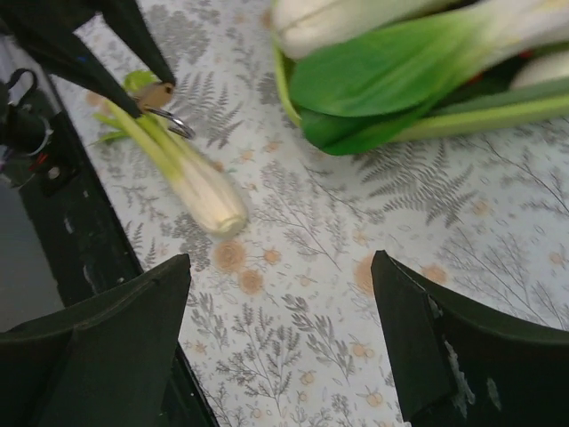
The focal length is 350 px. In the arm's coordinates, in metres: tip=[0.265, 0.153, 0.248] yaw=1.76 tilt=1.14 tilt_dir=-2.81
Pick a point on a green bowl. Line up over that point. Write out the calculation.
Green bowl: at (548, 107)
Spot straight below the gripper: (351, 288)
Gap right in the picture ≈ 0.171 m
Gap up in the picture ≈ 0.133 m
Picture right, in the arm's axes = (cos(yaw), sin(yaw)) = (cos(1.76), sin(1.76)) = (-0.188, 0.982)
Picture up, in the arm's axes = (-sin(yaw), cos(yaw)) = (-0.982, -0.188)
Move = gap right · picture right + gap up · picture up = 0.171 · (-0.188, 0.982) + 0.133 · (-0.982, -0.188) = (-0.163, 0.143) m
New position = tip + move = (0.265, 0.153) + (-0.163, 0.143) = (0.102, 0.296) m
Length of the move = √((-0.163)² + 0.143²) = 0.217 m
Lined up already (within 0.02 m)? 0.217 ≥ 0.02, so no
